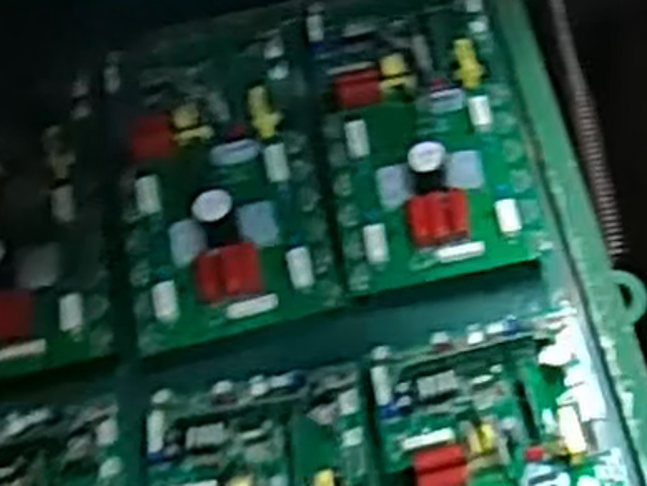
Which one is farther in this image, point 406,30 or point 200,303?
point 406,30

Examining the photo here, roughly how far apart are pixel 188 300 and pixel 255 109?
0.426ft

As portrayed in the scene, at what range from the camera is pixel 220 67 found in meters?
0.786

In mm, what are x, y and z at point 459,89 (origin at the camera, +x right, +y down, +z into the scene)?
(89, -100, 741)

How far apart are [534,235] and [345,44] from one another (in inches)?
7.83

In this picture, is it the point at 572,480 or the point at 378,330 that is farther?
the point at 378,330

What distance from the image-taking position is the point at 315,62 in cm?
78.2

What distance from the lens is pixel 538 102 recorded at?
0.749 metres

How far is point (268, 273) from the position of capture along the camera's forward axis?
0.704 meters

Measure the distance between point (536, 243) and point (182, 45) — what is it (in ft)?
0.949

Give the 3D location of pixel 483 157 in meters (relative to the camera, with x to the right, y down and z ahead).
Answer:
(0.102, -0.055, 0.725)

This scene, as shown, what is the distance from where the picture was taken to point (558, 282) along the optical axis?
69.7 centimetres

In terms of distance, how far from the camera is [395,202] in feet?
2.321

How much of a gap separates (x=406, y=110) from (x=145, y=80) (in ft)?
0.579

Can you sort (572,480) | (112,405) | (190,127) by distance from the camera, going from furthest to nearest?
(190,127) > (112,405) > (572,480)

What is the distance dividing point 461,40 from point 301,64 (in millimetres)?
114

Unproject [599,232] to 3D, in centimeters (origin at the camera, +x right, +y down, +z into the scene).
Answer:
(17.4, -0.7, 70.9)

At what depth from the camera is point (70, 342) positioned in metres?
0.700

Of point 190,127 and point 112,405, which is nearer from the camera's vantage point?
point 112,405

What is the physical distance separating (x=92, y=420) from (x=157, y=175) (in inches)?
6.37

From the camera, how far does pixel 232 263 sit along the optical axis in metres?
0.693

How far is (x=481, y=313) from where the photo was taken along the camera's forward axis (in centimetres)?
70.3

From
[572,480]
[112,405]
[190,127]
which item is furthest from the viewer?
[190,127]
